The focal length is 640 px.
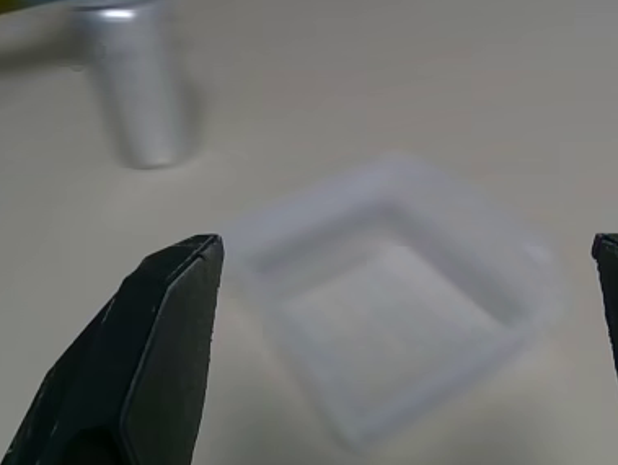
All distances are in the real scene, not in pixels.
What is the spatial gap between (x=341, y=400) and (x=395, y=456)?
0.032 metres

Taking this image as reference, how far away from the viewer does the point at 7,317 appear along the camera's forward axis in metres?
0.327

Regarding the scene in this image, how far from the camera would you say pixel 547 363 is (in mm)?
252

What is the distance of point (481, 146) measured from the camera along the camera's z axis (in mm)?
391

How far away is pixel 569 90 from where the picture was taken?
43.8cm

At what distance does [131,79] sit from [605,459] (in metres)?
0.332

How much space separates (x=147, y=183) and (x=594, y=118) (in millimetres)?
289

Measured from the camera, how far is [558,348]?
0.843 ft

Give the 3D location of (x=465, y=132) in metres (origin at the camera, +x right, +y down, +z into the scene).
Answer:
(0.100, -0.064, 0.407)

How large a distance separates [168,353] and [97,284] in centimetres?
25.6

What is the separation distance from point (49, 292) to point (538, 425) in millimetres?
244

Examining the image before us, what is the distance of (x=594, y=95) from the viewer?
426 mm

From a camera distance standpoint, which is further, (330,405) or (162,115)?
(162,115)

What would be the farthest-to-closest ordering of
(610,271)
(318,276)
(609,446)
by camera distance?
(318,276) → (609,446) → (610,271)

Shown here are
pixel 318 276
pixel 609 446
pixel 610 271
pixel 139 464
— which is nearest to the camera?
pixel 139 464

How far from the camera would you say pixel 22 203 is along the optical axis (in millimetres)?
421

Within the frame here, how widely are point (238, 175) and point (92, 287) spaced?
0.383 ft

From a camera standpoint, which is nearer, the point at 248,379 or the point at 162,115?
the point at 248,379

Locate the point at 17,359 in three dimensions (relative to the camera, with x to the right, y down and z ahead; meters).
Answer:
(-0.132, 0.058, 0.301)

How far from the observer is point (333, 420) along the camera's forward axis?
0.248 meters

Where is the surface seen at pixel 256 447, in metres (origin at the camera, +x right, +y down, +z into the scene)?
(-0.019, 0.080, 0.244)

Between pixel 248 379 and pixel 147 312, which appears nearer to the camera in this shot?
pixel 147 312

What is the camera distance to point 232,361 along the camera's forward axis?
0.281 meters
